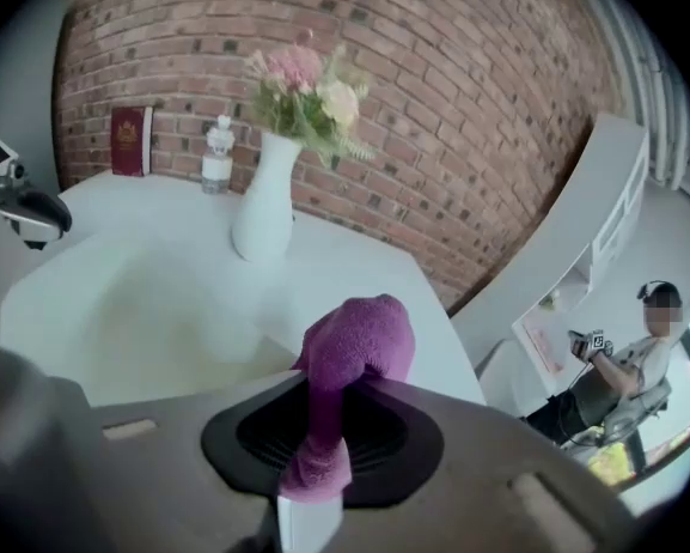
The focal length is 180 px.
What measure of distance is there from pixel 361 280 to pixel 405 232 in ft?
1.200

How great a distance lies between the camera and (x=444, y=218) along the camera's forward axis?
643 millimetres

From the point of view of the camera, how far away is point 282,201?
0.248 meters

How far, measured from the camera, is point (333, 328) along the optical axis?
0.099 meters

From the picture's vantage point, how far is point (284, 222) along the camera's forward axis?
10.44 inches

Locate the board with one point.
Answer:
(127, 326)

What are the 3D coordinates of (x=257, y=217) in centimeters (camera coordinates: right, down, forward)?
(-12.7, -8.9, 24.1)

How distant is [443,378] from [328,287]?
284 millimetres

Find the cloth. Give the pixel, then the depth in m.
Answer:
[354, 339], 0.093 m

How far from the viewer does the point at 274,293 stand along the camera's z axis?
27.5 cm

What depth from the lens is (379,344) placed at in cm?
9.5

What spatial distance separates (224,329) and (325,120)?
0.284 meters

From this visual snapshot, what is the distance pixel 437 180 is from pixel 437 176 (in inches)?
0.48

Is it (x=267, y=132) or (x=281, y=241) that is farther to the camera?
(x=281, y=241)

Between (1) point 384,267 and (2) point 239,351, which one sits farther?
(1) point 384,267

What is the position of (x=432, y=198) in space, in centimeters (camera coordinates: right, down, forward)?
(31.0, -27.3, 58.5)

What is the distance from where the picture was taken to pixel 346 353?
0.088m

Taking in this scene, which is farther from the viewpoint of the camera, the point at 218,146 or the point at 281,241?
the point at 218,146

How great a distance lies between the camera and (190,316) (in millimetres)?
182
